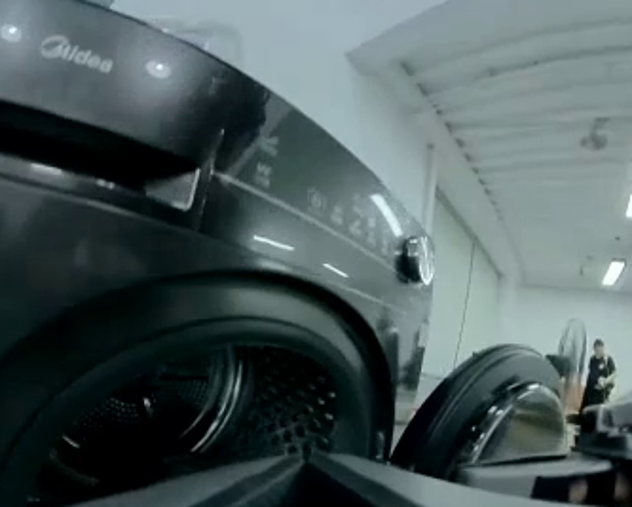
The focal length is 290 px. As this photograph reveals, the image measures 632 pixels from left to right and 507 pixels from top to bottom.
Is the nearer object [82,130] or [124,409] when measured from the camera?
[82,130]

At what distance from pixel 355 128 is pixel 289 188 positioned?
168.0 cm

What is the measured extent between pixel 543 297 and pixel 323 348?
20.277ft

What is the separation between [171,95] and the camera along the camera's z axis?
0.530 feet

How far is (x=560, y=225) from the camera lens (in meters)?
3.189

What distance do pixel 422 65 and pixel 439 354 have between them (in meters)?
2.647

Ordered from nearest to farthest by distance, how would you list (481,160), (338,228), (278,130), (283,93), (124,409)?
(278,130) → (338,228) → (124,409) → (283,93) → (481,160)

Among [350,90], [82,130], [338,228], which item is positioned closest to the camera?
[82,130]

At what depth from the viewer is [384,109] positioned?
6.444 ft

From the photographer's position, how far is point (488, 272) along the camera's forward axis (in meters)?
4.200

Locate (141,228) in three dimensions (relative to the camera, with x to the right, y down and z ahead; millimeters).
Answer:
(-94, -17, 143)

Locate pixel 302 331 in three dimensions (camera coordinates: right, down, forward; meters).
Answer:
(-0.011, 0.067, 0.239)

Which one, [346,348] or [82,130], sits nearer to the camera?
[82,130]

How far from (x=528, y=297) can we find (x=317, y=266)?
20.475 ft

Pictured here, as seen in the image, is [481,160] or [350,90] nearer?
[350,90]

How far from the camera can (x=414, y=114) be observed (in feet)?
7.240

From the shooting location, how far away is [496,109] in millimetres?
2071

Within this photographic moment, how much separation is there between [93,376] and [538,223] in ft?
14.769

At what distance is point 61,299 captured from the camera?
0.112 meters

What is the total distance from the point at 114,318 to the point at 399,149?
2.215 meters

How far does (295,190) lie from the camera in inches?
8.64

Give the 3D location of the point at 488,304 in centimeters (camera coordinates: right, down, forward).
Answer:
(281.6, 73.5, 424.1)

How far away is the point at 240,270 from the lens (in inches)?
7.18
